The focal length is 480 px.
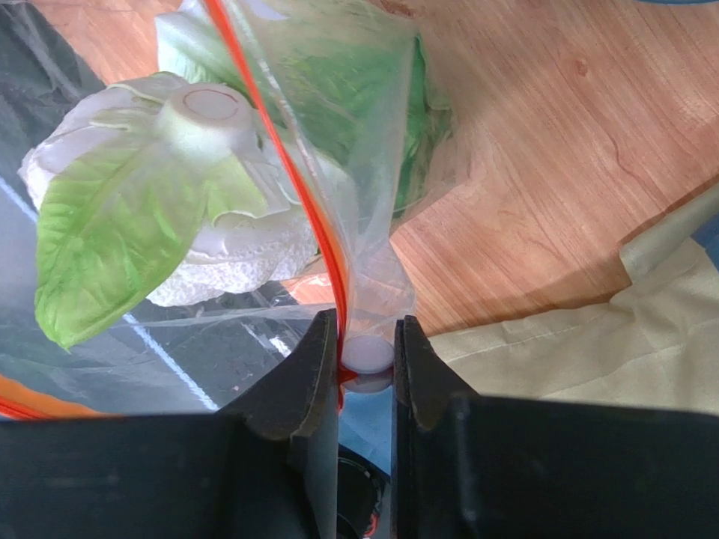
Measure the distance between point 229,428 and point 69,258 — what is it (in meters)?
0.150

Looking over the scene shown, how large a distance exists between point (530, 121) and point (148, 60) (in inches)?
10.78

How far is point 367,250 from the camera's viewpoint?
143mm

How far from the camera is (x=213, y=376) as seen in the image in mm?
460

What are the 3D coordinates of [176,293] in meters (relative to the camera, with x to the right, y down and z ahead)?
(-0.071, 0.009, 0.187)

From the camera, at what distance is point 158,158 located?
174 mm

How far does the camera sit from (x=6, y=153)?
425 millimetres

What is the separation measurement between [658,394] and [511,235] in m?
0.132

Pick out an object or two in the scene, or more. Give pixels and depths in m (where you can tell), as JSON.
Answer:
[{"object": "thin red-orange zipper strip", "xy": [300, 190]}, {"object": "desk", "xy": [587, 123], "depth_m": 0.279}, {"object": "zip-top bag", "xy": [363, 169]}, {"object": "green leafy cabbage", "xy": [103, 224], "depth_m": 0.162}, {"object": "pillow", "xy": [678, 325], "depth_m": 0.229}]

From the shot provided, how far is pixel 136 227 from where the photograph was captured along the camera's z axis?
16.5 centimetres

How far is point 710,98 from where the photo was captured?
0.255m

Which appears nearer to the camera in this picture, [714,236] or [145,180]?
[145,180]

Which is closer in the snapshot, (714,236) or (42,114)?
(714,236)

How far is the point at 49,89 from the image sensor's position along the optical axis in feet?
1.273

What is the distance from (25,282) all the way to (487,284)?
460 mm

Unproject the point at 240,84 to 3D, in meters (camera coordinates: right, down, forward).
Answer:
(-0.050, -0.077, 0.201)

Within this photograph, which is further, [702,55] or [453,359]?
[453,359]

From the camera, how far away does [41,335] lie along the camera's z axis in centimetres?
52.2
